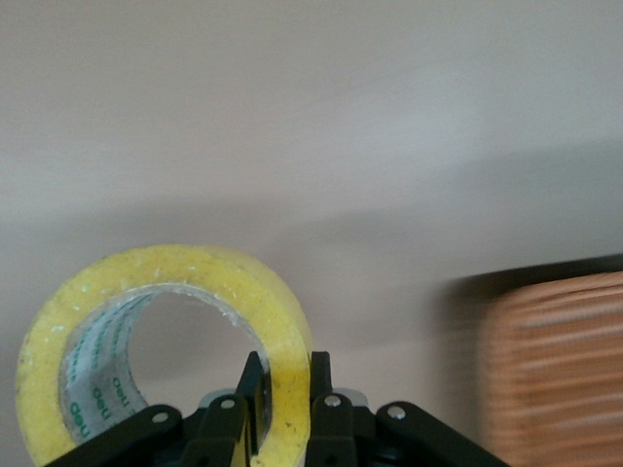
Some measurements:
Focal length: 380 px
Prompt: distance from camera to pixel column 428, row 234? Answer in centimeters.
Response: About 31.1cm from the camera.

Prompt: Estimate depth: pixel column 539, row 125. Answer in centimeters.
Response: Pixel column 539, row 125 sits about 30.6cm away.

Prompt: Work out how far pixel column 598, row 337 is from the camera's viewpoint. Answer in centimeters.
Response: Estimated at 33.2cm.

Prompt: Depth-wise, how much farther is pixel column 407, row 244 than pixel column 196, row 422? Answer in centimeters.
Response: Looks like 19.6cm.

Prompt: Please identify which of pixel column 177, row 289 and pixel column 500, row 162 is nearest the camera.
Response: The closer one is pixel column 177, row 289.

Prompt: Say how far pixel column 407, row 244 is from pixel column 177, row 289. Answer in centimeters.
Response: Estimated: 21.5cm.

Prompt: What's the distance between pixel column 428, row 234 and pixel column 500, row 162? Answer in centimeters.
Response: About 8.3cm.

